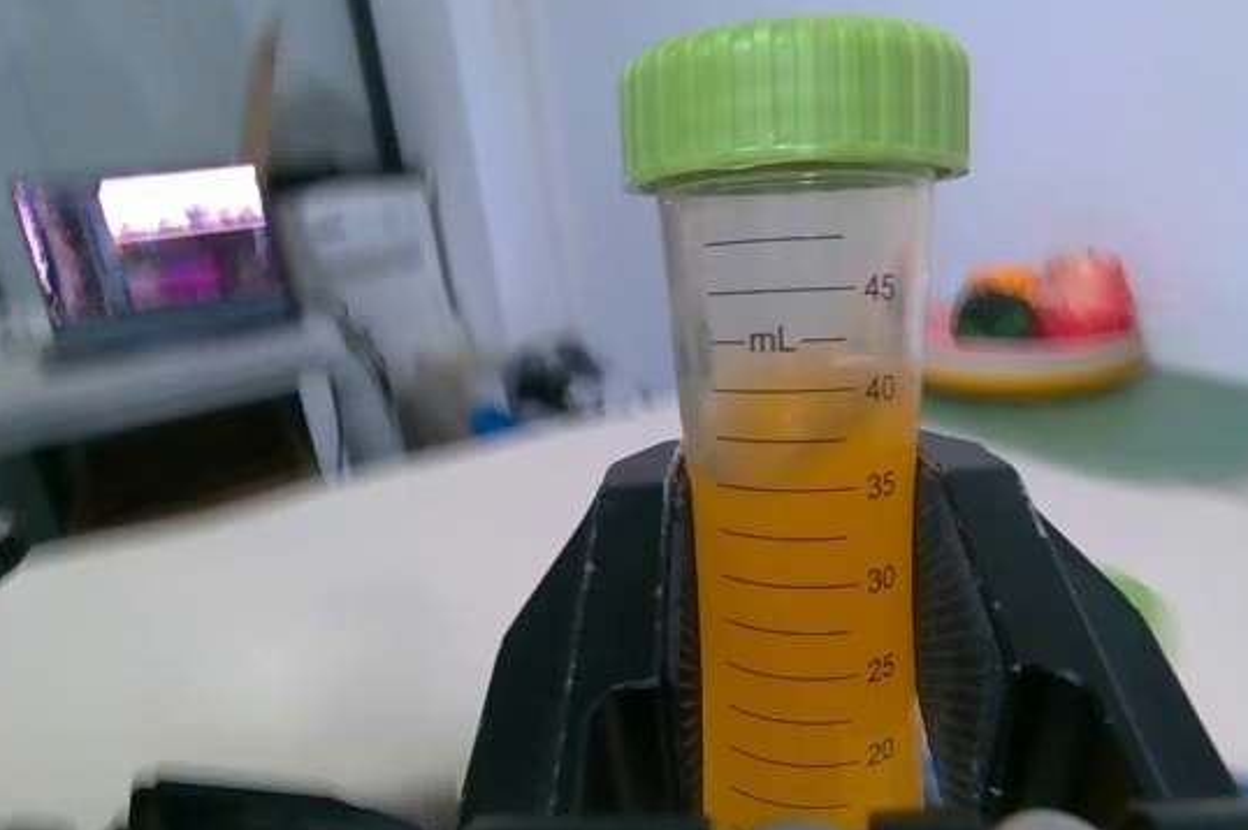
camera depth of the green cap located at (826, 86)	3 inches
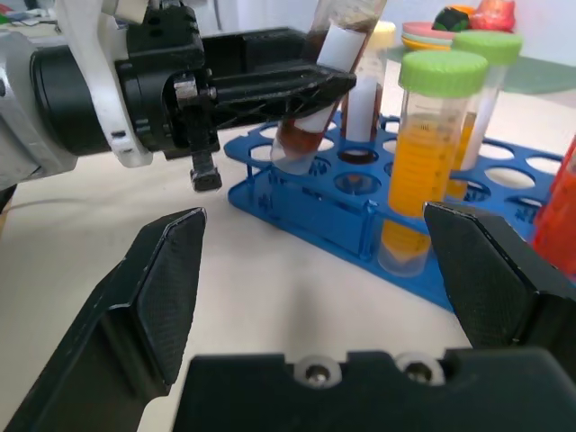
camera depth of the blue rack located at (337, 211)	8 inches
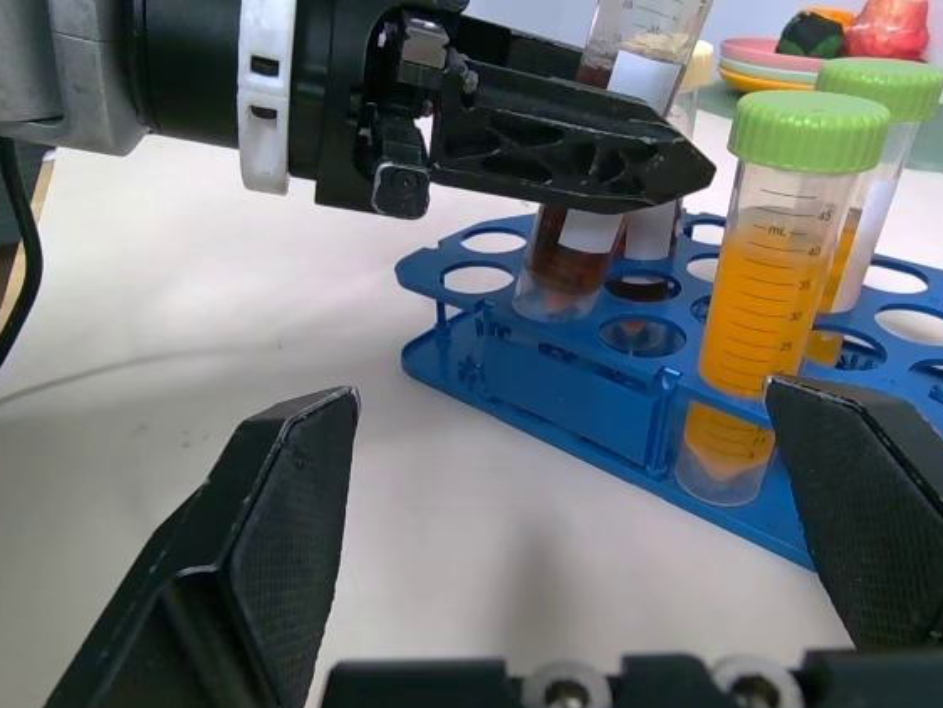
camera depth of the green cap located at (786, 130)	5 inches
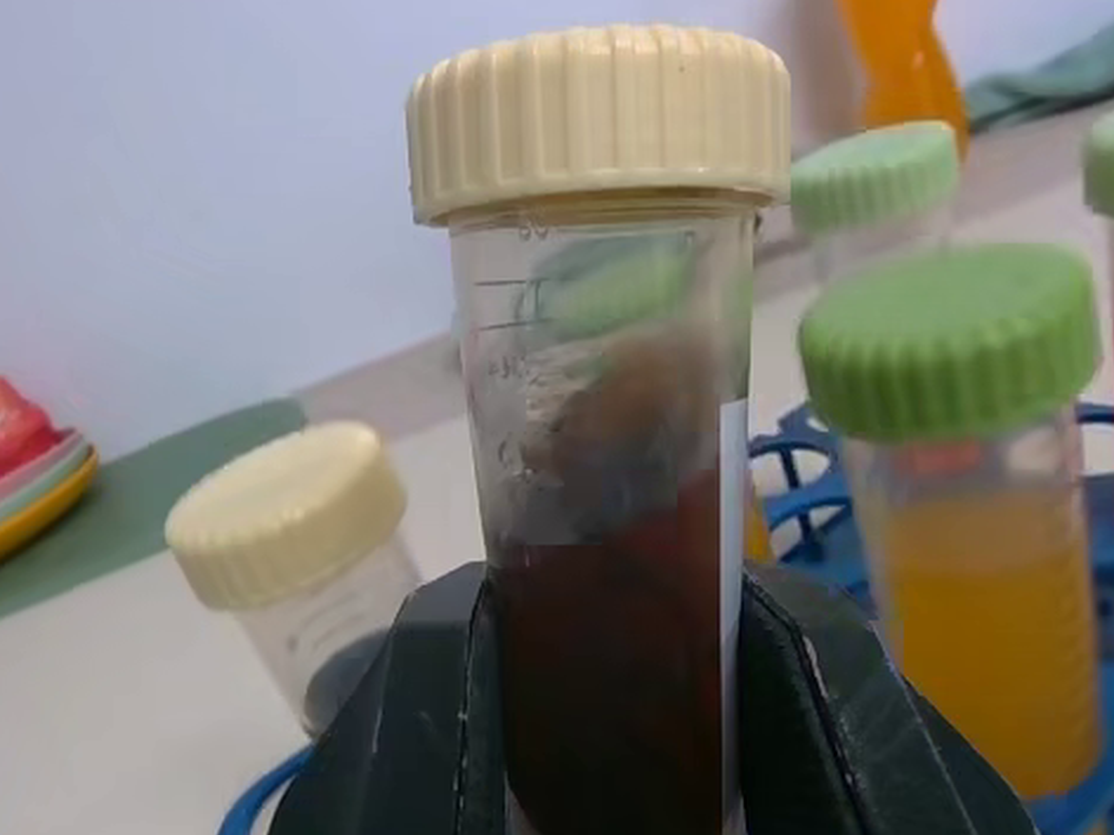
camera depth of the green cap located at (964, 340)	4 inches
